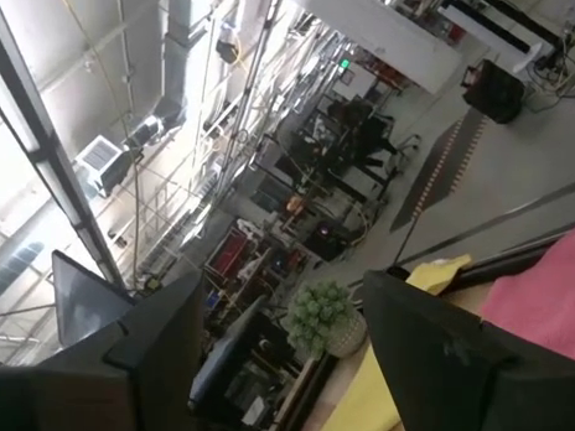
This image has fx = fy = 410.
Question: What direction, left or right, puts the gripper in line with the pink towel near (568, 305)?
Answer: Confirmed: right.

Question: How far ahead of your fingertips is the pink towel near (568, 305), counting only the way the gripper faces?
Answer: 20.0 cm.

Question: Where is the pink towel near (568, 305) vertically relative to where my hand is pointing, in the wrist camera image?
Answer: I'd say 13.8 cm down.

